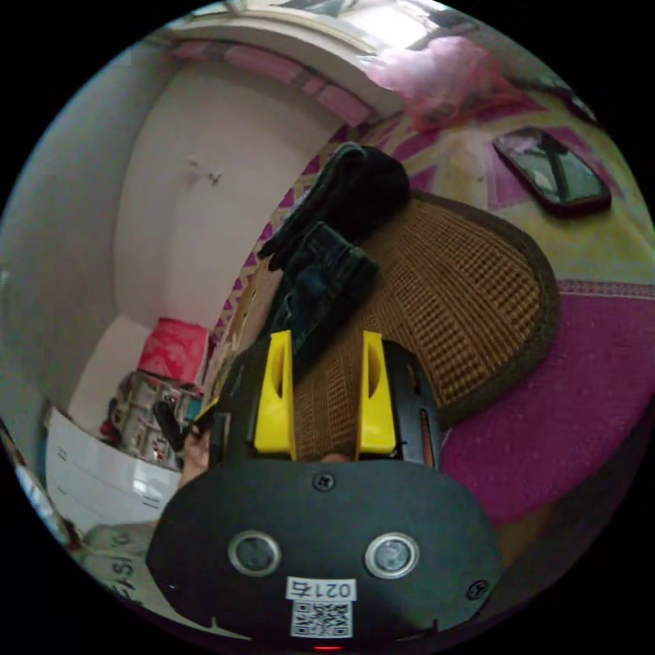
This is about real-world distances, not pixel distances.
the spot at pixel (194,375) to the spot at pixel (219,229) dist	2.0 meters
the spot at pixel (309,216) camera distance	0.3 meters
estimated depth of the spot at pixel (194,375)	2.3 meters
range to the spot at pixel (209,180)	1.3 meters
the spot at pixel (209,180) distance from the spot at pixel (196,295)	1.5 meters
camera proximity the spot at pixel (199,363) vs the spot at pixel (219,229)	The spot at pixel (219,229)
lens-to-spot at pixel (196,295) distance	2.3 meters
